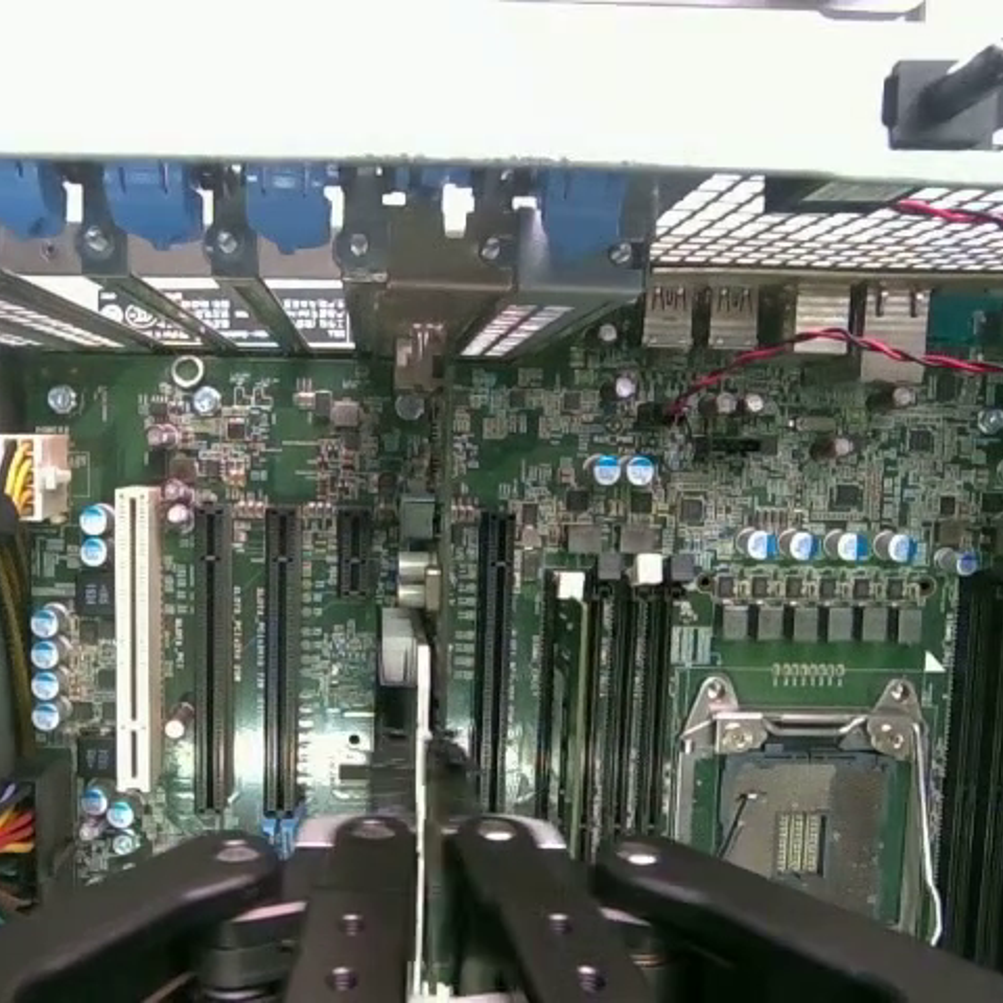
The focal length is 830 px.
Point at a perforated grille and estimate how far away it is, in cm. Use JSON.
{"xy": [719, 228], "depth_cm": 16.6}
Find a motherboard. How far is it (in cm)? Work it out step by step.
Location: (678, 600)
Opposite edges: (33, 576), (959, 636)
Size in pixels = √((959 − 33)² + (636 − 576)²) = 928 px
Actual size ≈ 27.5 cm
Distance = focal length × actual size / size in pixels = 830 × 27.5 / 928 = 24.6 cm
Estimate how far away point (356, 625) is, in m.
0.242
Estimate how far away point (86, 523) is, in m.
0.232
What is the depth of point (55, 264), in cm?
13.0
